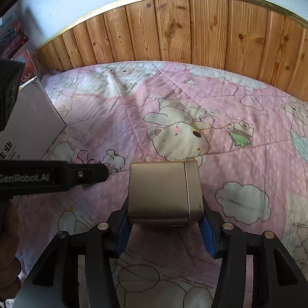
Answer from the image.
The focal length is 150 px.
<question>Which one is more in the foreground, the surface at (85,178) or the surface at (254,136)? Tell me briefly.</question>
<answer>Should be the surface at (85,178).</answer>
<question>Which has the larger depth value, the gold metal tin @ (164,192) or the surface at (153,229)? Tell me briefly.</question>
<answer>The surface at (153,229) is farther.</answer>
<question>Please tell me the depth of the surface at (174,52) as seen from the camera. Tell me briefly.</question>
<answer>Maybe 32.4 centimetres.</answer>
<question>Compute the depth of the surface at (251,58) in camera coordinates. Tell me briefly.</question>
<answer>About 23.6 centimetres from the camera.</answer>
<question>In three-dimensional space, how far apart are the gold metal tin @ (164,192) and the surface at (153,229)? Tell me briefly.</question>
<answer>Approximately 5.2 centimetres.</answer>
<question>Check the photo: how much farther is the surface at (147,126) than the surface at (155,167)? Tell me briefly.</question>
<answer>Estimated 9.4 centimetres.</answer>
